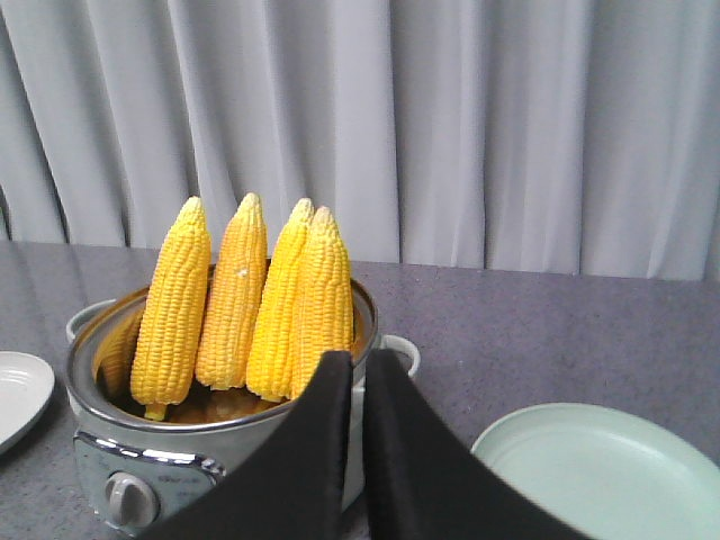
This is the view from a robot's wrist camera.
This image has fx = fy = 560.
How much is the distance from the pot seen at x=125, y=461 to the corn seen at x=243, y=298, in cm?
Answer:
17 cm
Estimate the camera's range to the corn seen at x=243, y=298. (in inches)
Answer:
19 in
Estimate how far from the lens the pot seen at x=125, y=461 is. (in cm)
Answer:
35 cm
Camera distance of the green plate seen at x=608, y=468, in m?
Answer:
0.45 m
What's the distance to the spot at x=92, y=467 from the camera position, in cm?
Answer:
37 cm
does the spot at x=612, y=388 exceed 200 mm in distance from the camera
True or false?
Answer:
true
